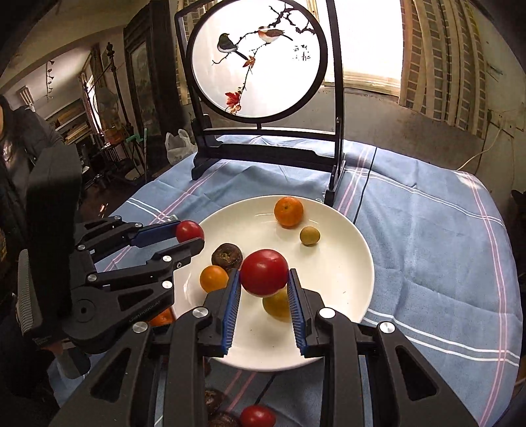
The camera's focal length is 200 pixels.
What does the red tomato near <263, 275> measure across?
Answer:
0.028 m
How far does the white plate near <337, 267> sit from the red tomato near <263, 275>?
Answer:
0.170 m
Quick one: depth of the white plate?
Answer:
0.246 m
